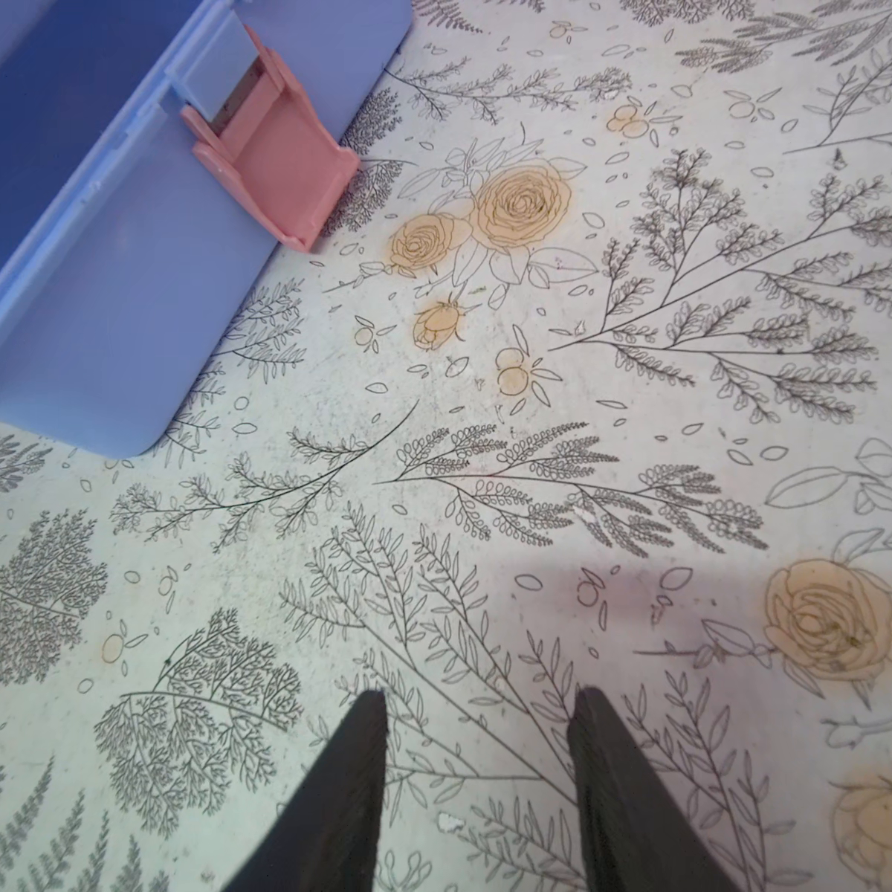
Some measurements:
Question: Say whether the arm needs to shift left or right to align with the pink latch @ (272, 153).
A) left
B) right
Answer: A

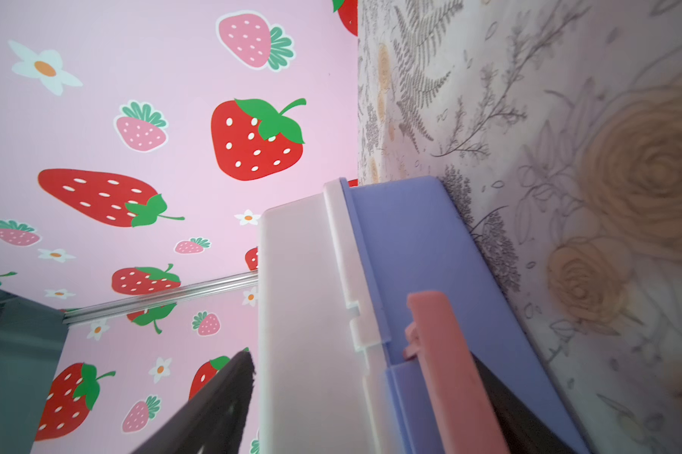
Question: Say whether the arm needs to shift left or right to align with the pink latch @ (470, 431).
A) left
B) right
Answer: B

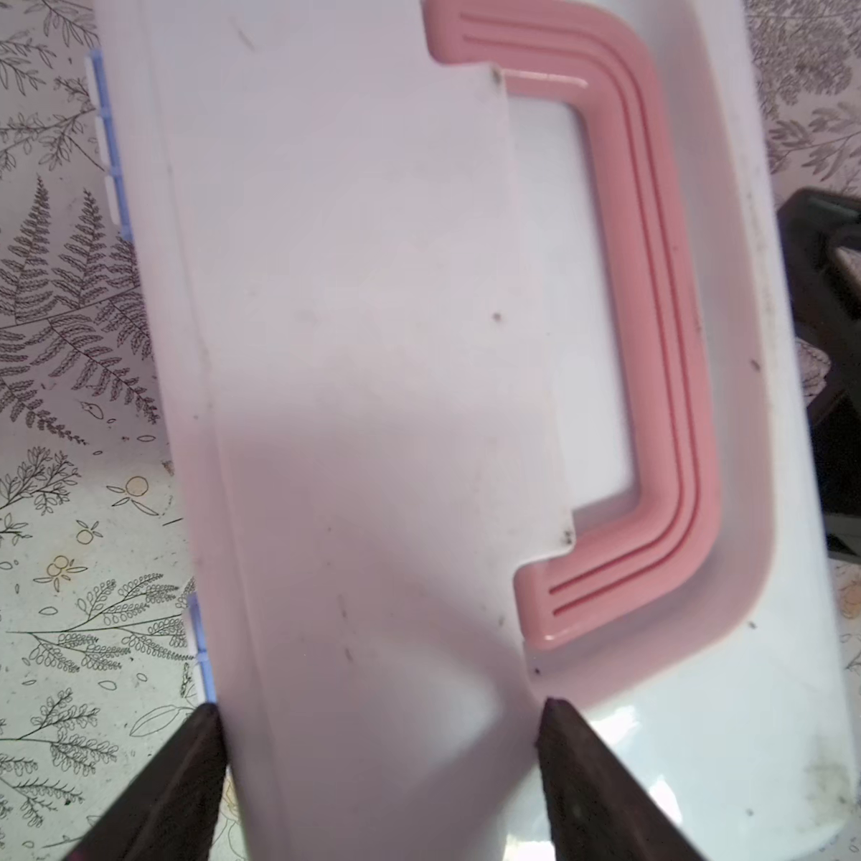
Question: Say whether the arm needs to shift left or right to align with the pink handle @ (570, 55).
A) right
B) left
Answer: A

